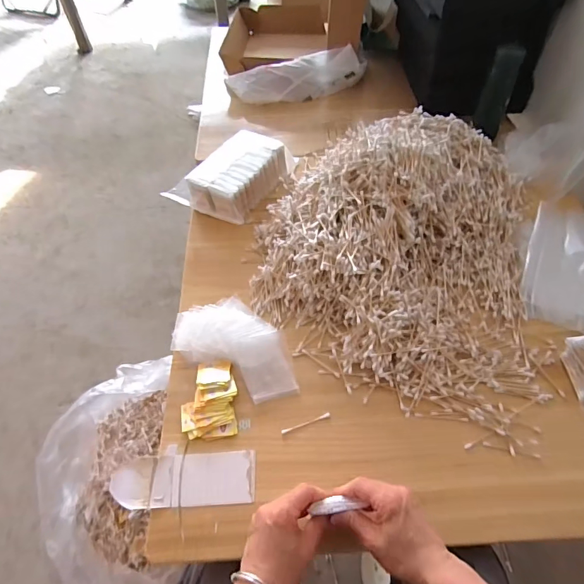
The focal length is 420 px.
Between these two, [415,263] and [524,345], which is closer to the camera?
[524,345]

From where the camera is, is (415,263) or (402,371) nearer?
(402,371)

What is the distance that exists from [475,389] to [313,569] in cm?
53.3

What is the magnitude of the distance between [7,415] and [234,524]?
2.924ft

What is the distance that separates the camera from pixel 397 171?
2.124 ft

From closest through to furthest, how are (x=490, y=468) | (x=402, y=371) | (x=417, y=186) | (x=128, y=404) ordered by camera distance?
(x=490, y=468), (x=402, y=371), (x=417, y=186), (x=128, y=404)

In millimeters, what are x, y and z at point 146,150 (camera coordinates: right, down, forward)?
(-612, -599, 1758)

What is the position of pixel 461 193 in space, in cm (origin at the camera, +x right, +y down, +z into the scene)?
(27.5, -16.1, 67.6)

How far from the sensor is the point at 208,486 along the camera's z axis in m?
0.510

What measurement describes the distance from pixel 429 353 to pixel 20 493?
100.0cm

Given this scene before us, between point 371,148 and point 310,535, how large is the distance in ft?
1.770

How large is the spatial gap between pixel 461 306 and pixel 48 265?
132.5 cm

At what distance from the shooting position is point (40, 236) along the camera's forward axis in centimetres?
147.0

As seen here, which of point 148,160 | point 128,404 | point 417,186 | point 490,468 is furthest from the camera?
point 148,160

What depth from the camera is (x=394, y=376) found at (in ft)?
1.862

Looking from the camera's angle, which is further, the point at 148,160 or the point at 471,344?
the point at 148,160

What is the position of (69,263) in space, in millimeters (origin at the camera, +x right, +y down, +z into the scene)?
(-745, -94, 1398)

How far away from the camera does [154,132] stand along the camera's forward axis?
1.814 m

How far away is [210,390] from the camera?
56.5cm

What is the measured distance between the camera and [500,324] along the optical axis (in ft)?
1.978

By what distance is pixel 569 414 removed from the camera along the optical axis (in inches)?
20.47

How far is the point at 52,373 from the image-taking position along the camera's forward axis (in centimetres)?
114.6

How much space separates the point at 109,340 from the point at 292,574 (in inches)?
38.52
